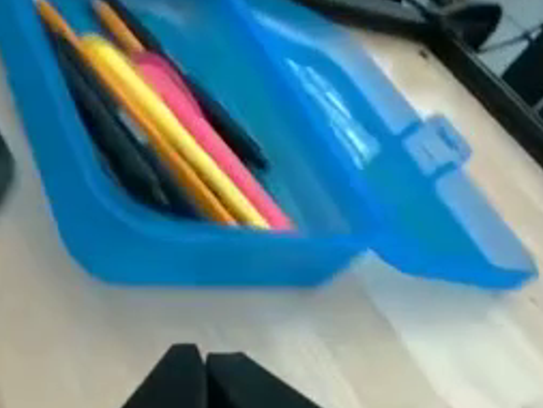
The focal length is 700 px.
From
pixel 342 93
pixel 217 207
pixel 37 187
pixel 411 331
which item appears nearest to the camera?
pixel 37 187

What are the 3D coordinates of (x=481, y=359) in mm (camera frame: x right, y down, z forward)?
(94, 73, 343)

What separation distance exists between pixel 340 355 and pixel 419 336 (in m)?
0.06

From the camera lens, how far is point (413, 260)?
1.051 feet

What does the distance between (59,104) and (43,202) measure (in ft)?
0.12

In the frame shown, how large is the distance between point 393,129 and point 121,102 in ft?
0.71

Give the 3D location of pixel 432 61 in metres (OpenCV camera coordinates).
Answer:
(0.130, -0.119, 0.636)

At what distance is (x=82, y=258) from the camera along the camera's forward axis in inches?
9.04

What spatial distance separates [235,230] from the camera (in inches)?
9.30

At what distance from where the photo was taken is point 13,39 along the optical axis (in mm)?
269

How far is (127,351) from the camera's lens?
0.728ft

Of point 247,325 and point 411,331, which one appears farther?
point 411,331

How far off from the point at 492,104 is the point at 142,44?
0.36 metres

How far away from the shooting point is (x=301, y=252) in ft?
0.88

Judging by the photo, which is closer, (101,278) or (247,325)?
(101,278)

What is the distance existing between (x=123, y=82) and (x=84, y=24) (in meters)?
0.06

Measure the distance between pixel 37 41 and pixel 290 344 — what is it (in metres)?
0.15

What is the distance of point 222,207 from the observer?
0.961 ft

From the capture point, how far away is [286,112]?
1.149 feet

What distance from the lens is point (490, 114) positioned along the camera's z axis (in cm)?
61.3

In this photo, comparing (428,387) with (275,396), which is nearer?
(275,396)

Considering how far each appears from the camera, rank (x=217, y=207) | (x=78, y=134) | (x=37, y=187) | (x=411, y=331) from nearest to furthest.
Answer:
1. (x=78, y=134)
2. (x=37, y=187)
3. (x=217, y=207)
4. (x=411, y=331)

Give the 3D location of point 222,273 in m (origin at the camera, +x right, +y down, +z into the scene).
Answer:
(-0.019, 0.026, 0.257)
